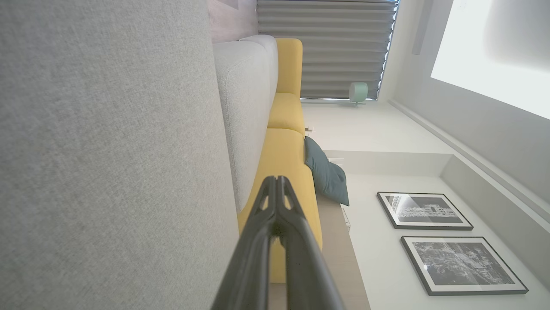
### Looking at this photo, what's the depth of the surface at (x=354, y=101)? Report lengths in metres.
Close to 3.202 m.

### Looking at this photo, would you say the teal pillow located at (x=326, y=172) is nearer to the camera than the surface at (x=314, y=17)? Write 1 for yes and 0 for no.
1

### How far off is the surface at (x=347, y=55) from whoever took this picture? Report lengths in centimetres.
I'd say 334.0 cm.

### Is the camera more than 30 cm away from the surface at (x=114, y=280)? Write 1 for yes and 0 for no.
0

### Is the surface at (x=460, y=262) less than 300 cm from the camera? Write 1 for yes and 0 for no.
1

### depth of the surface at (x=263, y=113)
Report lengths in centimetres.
I'd say 109.5 cm.

